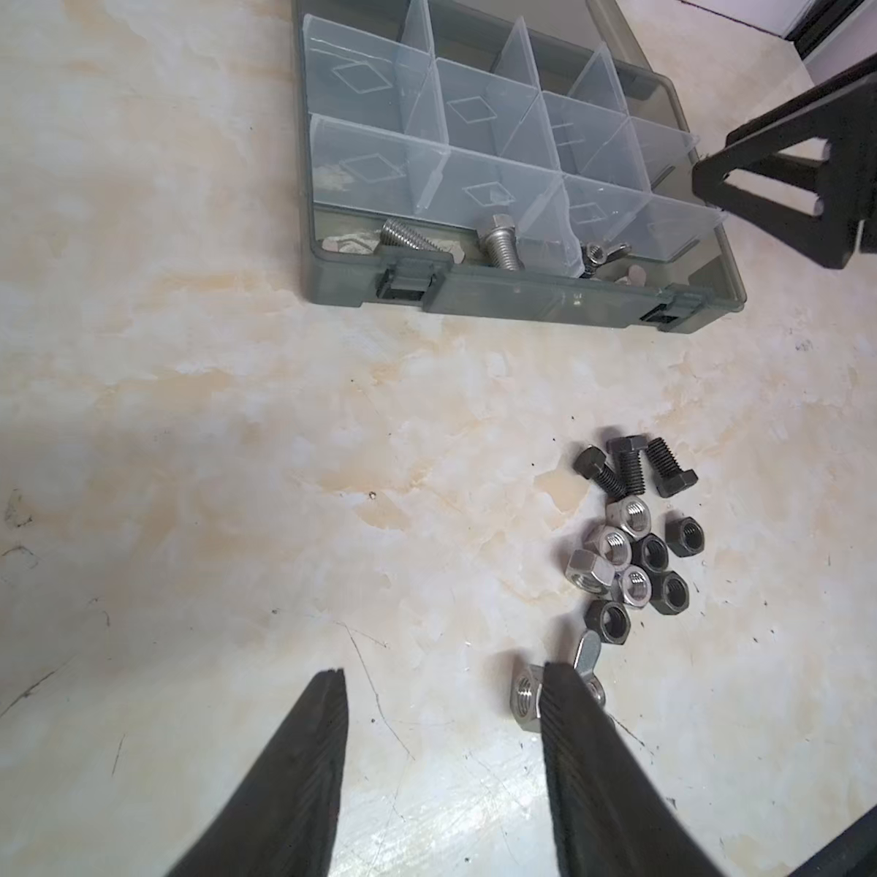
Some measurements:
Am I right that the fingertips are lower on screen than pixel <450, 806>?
No.
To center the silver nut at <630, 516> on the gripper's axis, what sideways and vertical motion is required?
Move 120 mm right and 97 mm down.
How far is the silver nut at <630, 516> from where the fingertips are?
Close to 238 mm.
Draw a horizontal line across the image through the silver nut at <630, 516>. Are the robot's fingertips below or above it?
In the image, the robot's fingertips are below the silver nut at <630, 516>.
